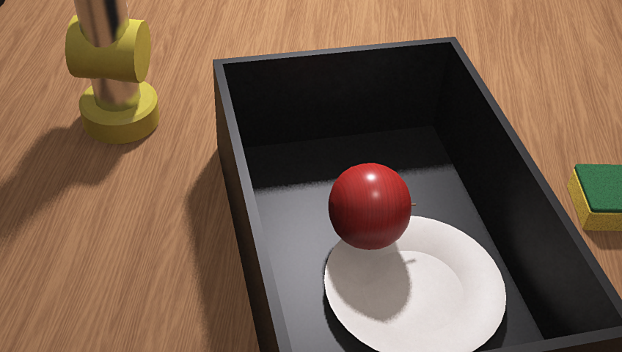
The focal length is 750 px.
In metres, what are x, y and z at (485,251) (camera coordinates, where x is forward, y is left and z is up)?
(0.723, -0.168, -0.073)

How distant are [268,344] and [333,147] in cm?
31.5

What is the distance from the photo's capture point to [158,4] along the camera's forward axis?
103.9 cm

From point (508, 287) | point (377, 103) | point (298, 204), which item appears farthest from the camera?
point (377, 103)

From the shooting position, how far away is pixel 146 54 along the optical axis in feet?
2.636

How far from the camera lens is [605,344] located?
21.25 inches

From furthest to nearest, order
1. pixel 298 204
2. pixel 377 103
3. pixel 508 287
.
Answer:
pixel 377 103
pixel 298 204
pixel 508 287

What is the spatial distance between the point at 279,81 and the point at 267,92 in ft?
0.058

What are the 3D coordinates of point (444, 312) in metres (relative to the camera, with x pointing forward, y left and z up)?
(0.682, -0.122, -0.125)

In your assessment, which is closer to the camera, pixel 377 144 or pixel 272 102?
pixel 272 102

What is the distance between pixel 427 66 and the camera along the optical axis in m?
0.811

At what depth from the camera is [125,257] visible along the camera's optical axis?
719 mm

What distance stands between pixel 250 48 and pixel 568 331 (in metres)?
0.543

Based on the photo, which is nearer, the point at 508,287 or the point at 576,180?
the point at 508,287

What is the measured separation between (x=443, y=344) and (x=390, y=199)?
5.27 inches

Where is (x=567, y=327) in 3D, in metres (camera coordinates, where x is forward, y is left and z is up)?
(0.628, -0.215, -0.127)

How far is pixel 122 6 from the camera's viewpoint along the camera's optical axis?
740mm

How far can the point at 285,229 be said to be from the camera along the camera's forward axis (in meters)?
0.750

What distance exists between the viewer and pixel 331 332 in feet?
2.186

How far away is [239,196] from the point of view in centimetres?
65.6

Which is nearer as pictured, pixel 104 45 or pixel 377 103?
pixel 104 45

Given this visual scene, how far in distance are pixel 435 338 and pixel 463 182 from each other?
0.211m

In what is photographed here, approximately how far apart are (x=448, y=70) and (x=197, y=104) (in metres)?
0.295
